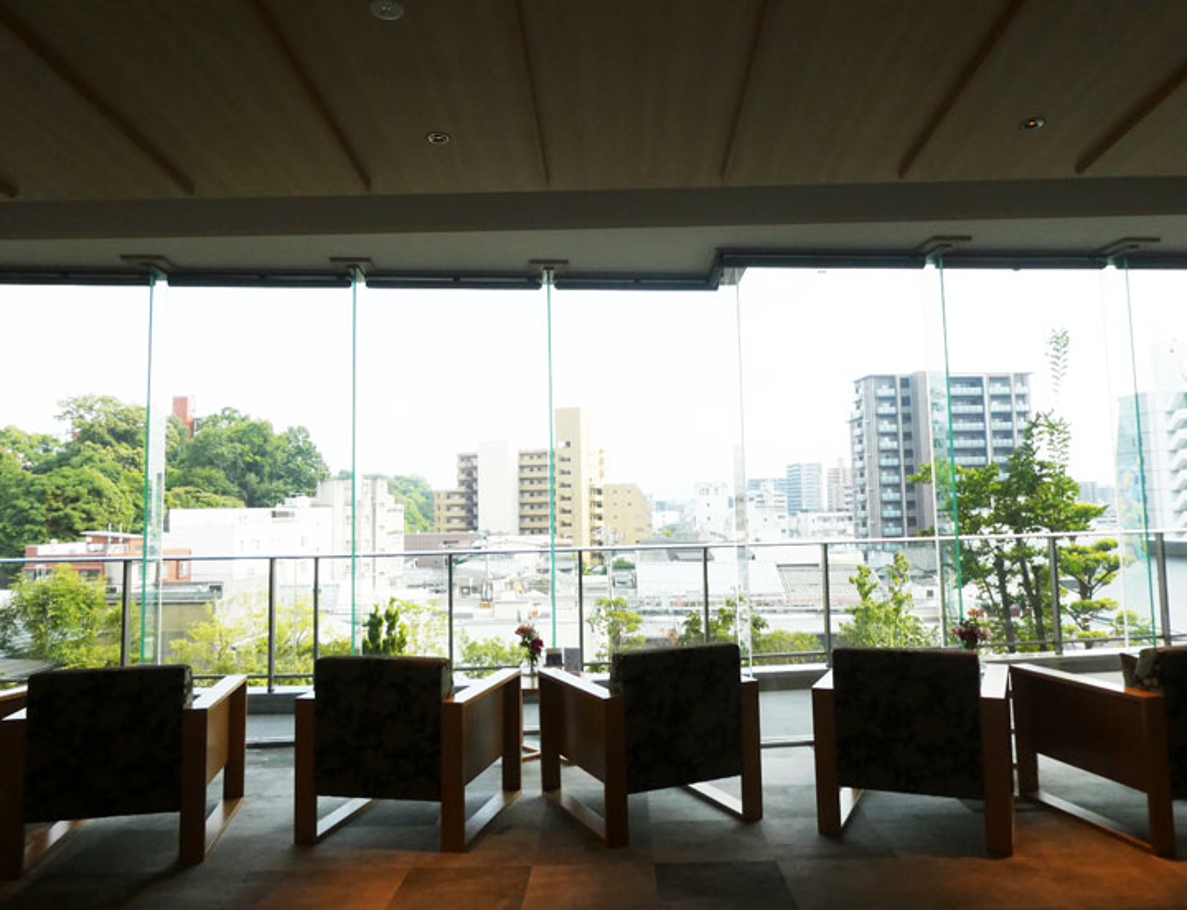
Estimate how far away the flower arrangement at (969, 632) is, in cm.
380.7
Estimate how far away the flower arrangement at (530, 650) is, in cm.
412.5
